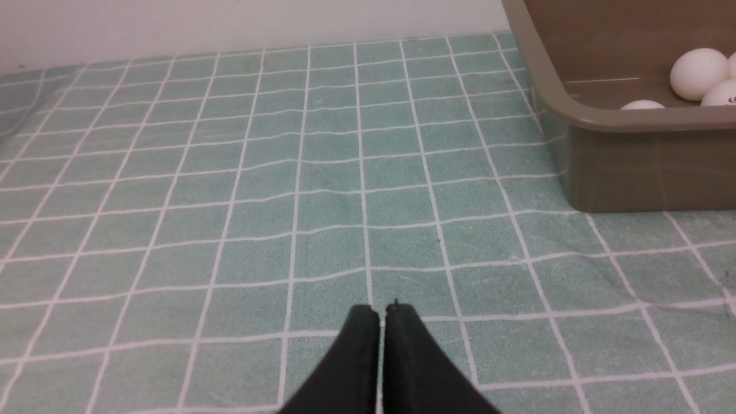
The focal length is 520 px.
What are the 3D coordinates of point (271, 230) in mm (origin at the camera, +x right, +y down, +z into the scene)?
(-64, 11, 338)

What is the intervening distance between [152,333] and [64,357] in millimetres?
45

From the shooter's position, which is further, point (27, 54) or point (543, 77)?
point (27, 54)

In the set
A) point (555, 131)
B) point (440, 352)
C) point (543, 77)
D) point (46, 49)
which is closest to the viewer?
point (440, 352)

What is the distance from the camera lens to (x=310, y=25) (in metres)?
0.531

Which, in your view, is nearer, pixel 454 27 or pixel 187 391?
pixel 187 391

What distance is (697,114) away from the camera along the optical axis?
0.254 metres

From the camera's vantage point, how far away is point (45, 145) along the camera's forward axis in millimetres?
426

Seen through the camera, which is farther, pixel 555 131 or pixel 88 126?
pixel 88 126

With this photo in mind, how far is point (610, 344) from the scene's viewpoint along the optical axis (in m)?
0.264

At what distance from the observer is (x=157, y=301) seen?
0.980 feet

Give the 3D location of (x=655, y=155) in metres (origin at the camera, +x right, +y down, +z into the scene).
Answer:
(0.155, -0.032, 0.285)

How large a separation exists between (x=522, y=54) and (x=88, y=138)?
34.6cm

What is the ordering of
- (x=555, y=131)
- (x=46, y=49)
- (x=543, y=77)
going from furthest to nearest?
(x=46, y=49) > (x=555, y=131) > (x=543, y=77)

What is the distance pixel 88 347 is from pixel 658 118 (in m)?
0.314

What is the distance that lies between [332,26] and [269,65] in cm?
8.0

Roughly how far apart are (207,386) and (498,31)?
1.478 feet

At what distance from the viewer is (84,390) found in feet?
0.846

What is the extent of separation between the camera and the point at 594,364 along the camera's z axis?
0.838 feet

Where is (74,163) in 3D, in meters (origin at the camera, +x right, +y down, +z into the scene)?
(-0.229, -0.039, 0.405)

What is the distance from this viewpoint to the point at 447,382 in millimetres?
83

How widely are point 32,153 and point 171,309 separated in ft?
0.744

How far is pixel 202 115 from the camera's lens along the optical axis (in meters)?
0.448
